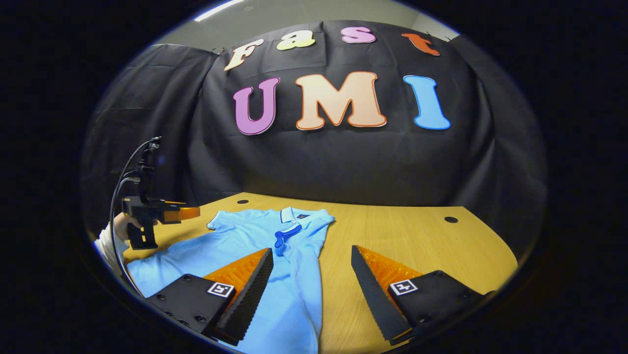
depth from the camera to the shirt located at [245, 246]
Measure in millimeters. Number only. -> 314
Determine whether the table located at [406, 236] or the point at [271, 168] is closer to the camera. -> table located at [406, 236]
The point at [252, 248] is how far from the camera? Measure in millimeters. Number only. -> 314
